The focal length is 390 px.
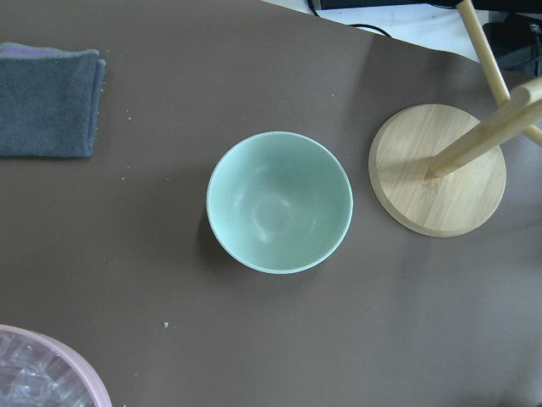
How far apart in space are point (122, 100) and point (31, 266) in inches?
7.73

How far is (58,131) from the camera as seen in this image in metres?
0.409

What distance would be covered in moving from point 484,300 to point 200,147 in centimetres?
34.0

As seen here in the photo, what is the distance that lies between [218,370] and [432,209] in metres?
0.271

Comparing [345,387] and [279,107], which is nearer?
[345,387]

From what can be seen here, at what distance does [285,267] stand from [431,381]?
0.190 metres

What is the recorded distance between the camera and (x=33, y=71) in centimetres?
42.4

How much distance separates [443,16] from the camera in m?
0.598

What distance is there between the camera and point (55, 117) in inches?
16.29

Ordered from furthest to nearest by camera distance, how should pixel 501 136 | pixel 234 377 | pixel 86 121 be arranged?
1. pixel 86 121
2. pixel 234 377
3. pixel 501 136

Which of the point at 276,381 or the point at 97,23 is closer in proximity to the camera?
the point at 276,381

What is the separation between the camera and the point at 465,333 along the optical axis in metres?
0.396

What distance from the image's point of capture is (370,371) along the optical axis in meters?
0.383

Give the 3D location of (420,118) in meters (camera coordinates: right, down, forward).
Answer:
(0.164, -0.093, 0.433)

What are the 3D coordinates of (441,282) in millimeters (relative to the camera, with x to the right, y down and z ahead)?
(176, 84, 406)

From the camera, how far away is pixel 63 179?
410 mm

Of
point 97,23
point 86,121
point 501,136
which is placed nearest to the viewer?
point 501,136

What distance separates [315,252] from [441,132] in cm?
20.3

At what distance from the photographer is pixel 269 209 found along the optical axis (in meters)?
0.403

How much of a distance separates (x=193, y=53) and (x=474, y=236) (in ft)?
1.221

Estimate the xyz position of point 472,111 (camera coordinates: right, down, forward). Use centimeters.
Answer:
(23.2, -10.5, 45.2)

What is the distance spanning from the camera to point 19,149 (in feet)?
1.321

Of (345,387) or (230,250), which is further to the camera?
(345,387)
